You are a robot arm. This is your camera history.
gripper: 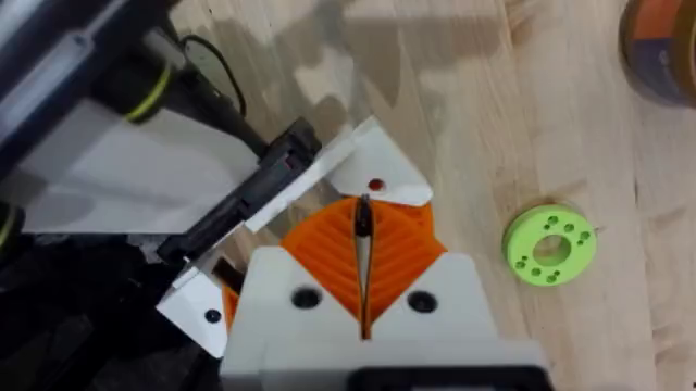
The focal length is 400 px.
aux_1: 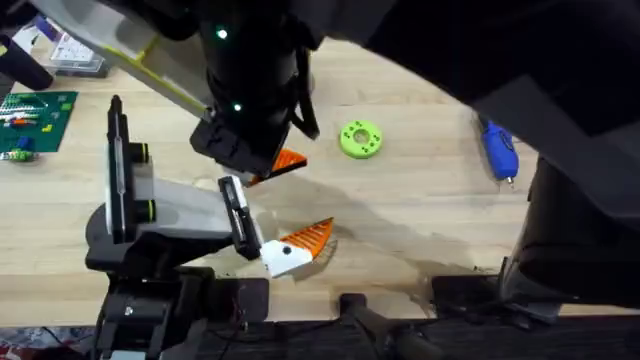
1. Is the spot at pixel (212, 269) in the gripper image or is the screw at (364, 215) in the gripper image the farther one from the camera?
spot at pixel (212, 269) in the gripper image
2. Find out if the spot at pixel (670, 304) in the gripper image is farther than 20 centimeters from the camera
yes
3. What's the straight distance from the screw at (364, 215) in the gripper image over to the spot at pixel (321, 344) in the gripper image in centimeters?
7.2
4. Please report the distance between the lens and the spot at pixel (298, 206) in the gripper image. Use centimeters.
41.4
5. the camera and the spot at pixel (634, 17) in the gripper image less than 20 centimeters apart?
no
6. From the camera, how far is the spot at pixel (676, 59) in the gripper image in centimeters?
27.5
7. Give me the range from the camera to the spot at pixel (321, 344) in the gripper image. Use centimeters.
9.8
